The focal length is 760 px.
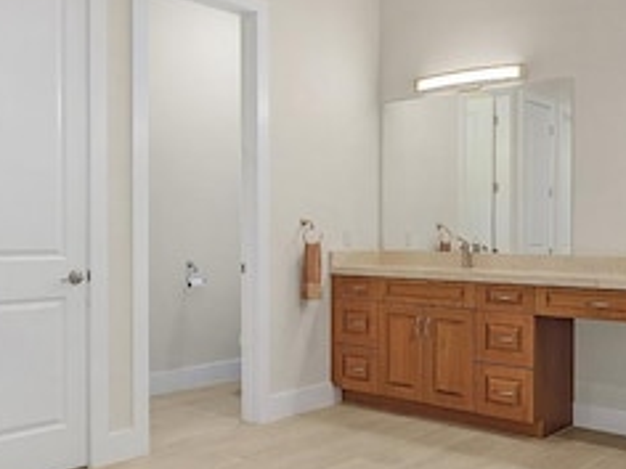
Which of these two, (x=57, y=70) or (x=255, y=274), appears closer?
(x=57, y=70)

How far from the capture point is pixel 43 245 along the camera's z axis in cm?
345

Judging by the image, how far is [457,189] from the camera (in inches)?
195

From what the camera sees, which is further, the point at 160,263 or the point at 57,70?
the point at 160,263

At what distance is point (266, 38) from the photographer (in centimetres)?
451

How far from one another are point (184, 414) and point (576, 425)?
7.73 feet

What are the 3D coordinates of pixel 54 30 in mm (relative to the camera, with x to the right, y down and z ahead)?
(-1170, -922, 3504)

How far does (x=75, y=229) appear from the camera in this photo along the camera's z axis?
3.57m

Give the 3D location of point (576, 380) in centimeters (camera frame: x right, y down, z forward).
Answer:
(153, 85, 437)

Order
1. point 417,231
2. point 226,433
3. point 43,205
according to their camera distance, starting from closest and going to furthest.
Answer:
point 43,205 → point 226,433 → point 417,231

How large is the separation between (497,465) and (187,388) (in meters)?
2.73

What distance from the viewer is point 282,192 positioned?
183 inches

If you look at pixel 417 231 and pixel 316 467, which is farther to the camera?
pixel 417 231

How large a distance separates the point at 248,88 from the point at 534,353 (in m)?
2.21

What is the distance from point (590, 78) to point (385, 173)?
1517 millimetres

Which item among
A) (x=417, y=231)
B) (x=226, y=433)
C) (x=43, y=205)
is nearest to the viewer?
(x=43, y=205)

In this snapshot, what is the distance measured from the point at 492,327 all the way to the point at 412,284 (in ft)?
1.87

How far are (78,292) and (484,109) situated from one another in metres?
2.73

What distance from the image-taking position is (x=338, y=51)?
5.05 m

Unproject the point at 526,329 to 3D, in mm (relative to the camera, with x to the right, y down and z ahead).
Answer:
(1139, 511, 4032)

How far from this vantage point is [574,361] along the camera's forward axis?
4.37 meters

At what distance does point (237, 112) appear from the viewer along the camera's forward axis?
626cm

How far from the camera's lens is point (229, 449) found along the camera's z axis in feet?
12.9
